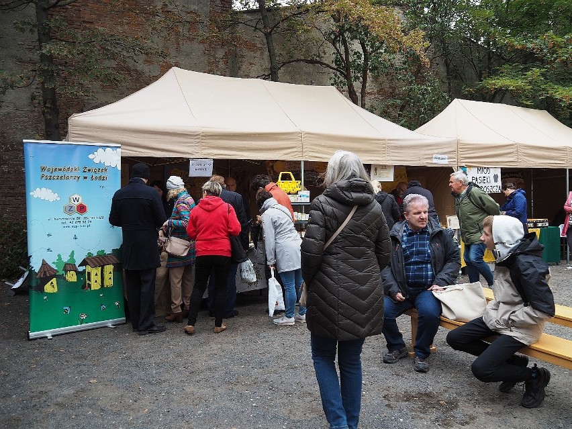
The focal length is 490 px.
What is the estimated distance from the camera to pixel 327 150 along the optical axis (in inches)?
290

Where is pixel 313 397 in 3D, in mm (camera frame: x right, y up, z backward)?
(206, -1353, -3611)

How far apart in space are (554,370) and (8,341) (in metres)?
5.27

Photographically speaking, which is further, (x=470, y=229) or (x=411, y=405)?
(x=470, y=229)

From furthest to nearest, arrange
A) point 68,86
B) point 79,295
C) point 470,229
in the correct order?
point 68,86 → point 470,229 → point 79,295

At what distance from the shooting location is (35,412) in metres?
3.45

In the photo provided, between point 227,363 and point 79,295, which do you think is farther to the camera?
point 79,295

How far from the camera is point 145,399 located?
3637 mm

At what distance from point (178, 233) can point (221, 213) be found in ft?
2.60

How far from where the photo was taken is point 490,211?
641cm

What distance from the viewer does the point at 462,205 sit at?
21.6ft

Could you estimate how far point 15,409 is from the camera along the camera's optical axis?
349 cm

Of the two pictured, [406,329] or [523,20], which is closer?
[406,329]

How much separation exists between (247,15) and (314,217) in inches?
440

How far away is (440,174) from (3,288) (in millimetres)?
8184

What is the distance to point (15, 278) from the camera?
834cm

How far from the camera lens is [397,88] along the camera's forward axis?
1439 cm

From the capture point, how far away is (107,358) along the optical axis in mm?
4586

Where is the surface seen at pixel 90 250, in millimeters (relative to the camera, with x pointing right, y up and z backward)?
(-2152, -399, -5379)

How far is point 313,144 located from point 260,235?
1.62 m

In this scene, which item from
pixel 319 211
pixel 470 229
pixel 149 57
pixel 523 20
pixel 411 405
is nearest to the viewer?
pixel 319 211

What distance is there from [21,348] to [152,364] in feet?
5.01

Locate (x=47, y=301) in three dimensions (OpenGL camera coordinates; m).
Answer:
(-2.52, -0.92, -5.17)
